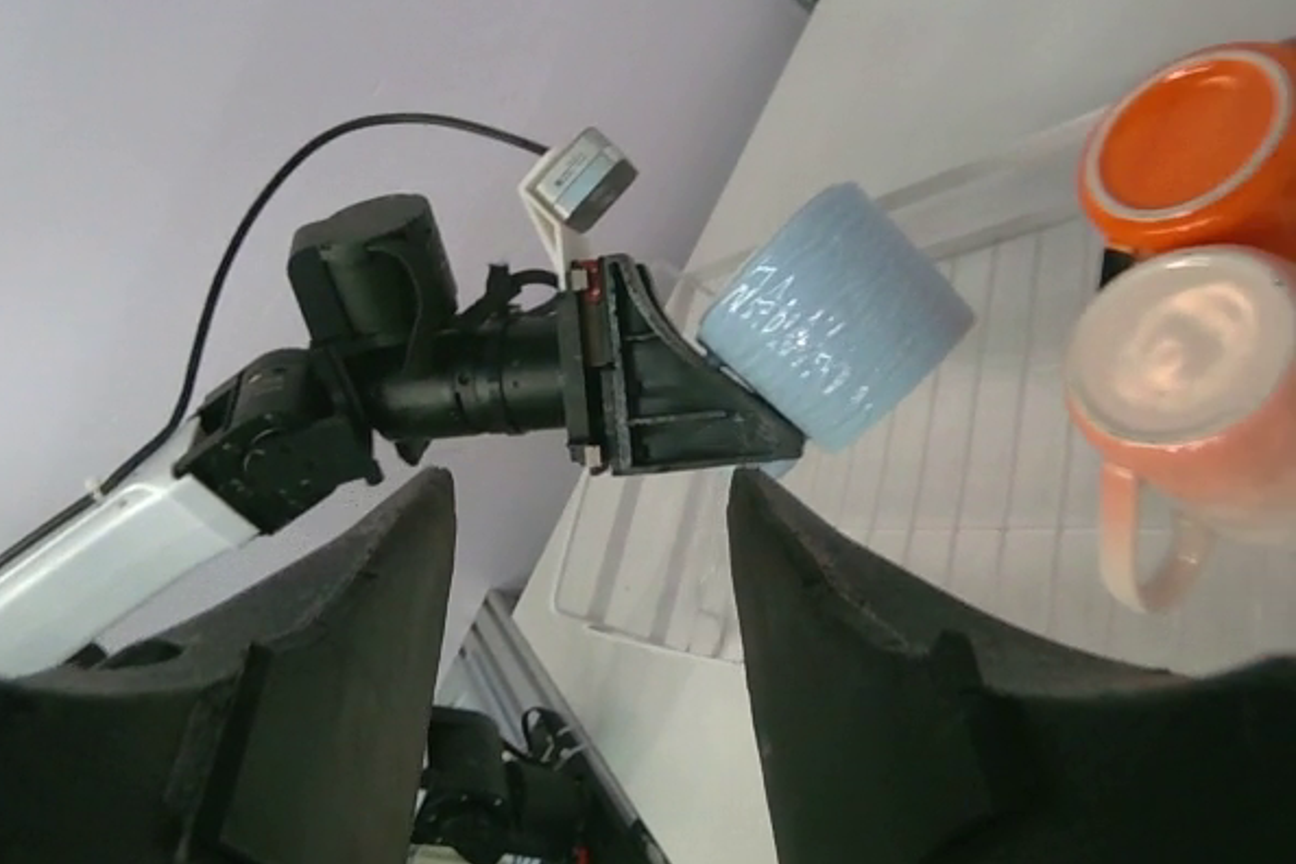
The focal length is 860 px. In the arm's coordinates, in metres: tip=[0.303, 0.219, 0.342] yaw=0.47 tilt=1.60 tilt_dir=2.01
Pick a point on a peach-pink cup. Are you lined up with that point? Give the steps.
Peach-pink cup: at (1177, 376)
Spot straight below the gripper: right of the image
Error right in the image ≈ 0.044 m (as if seen from straight overhead; perspective puts the point's pixel left of the landing spot)
Error up in the image ≈ 0.095 m
Image right, in the arm's axes = (cos(yaw), sin(yaw)) = (cos(0.47), sin(0.47)) = (0.892, 0.453)
Image up, in the arm's axes = (-sin(yaw), cos(yaw)) = (-0.453, 0.892)
Move = error right * image right + error up * image up = 0.044 * (0.892, 0.453) + 0.095 * (-0.453, 0.892) = (-0.004, 0.105) m
Goal = tip + move = (0.303, 0.219) + (-0.004, 0.105) = (0.299, 0.324) m
Distance to move = sqrt((-0.004)^2 + 0.105^2) = 0.105 m
Lined up (within 0.02 m)? 0.105 >= 0.02, so no
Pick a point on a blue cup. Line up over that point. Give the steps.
Blue cup: at (838, 315)
Spot straight below the gripper: right of the image
Error right in the image ≈ -0.043 m
Error up in the image ≈ 0.165 m
Image right, in the arm's axes = (cos(yaw), sin(yaw)) = (cos(0.47), sin(0.47)) = (0.892, 0.453)
Image up, in the arm's axes = (-sin(yaw), cos(yaw)) = (-0.453, 0.892)
Move = error right * image right + error up * image up = -0.043 * (0.892, 0.453) + 0.165 * (-0.453, 0.892) = (-0.113, 0.128) m
Goal = tip + move = (0.303, 0.219) + (-0.113, 0.128) = (0.190, 0.347) m
Distance to move = sqrt((-0.113)^2 + 0.128^2) = 0.171 m
Lined up before the move (within 0.02 m)? 0.171 >= 0.02, so no
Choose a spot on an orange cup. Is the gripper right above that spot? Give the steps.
Orange cup: at (1198, 147)
Spot straight below the gripper: right of the image
Error right in the image ≈ 0.087 m (as if seen from straight overhead; perspective puts the point's pixel left of the landing spot)
Error up in the image ≈ 0.178 m
Image right, in the arm's axes = (cos(yaw), sin(yaw)) = (cos(0.47), sin(0.47)) = (0.892, 0.453)
Image up, in the arm's axes = (-sin(yaw), cos(yaw)) = (-0.453, 0.892)
Move = error right * image right + error up * image up = 0.087 * (0.892, 0.453) + 0.178 * (-0.453, 0.892) = (-0.003, 0.198) m
Goal = tip + move = (0.303, 0.219) + (-0.003, 0.198) = (0.300, 0.417) m
Distance to move = sqrt((-0.003)^2 + 0.198^2) = 0.198 m
Lined up (within 0.02 m)? 0.198 >= 0.02, so no
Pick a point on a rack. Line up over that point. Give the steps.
Rack: at (948, 485)
Spot straight below the gripper: right of the image
Error right in the image ≈ -0.115 m
Error up in the image ≈ 0.189 m
Image right, in the arm's axes = (cos(yaw), sin(yaw)) = (cos(0.47), sin(0.47)) = (0.892, 0.453)
Image up, in the arm's axes = (-sin(yaw), cos(yaw)) = (-0.453, 0.892)
Move = error right * image right + error up * image up = -0.115 * (0.892, 0.453) + 0.189 * (-0.453, 0.892) = (-0.188, 0.116) m
Goal = tip + move = (0.303, 0.219) + (-0.188, 0.116) = (0.115, 0.335) m
Distance to move = sqrt((-0.188)^2 + 0.116^2) = 0.221 m
Lined up before the move (within 0.02 m)? 0.221 >= 0.02, so no
